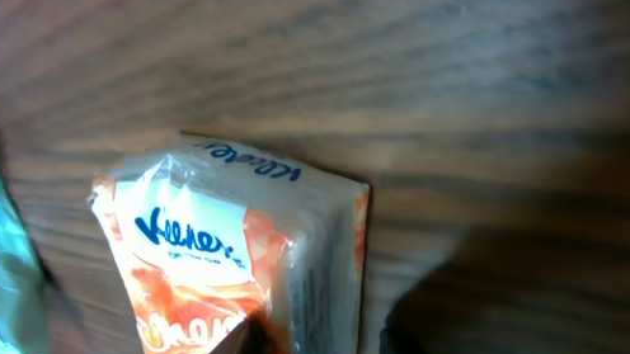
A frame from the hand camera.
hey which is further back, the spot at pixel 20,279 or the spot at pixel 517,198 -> The spot at pixel 20,279 is more distant.
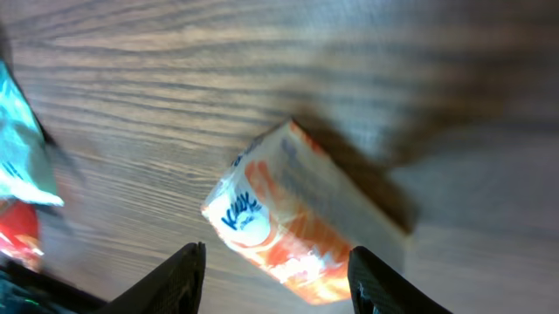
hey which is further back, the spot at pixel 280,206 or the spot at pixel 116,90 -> The spot at pixel 116,90 is more distant.
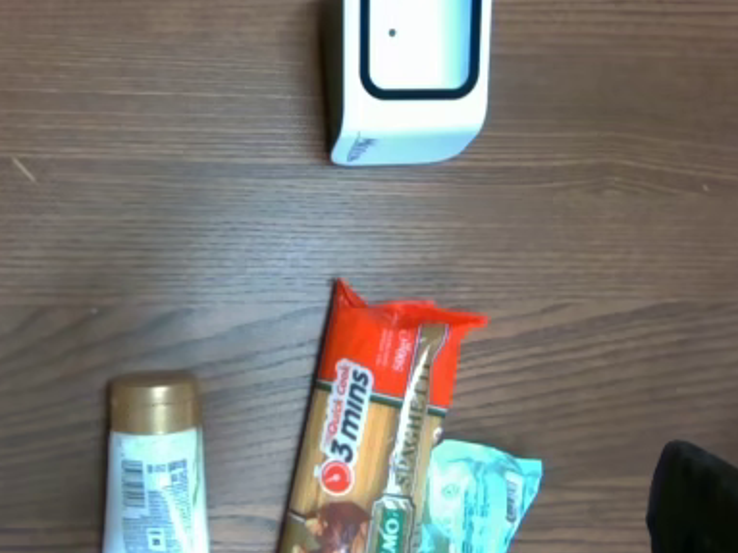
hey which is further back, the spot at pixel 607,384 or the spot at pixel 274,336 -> The spot at pixel 607,384 is more distant.
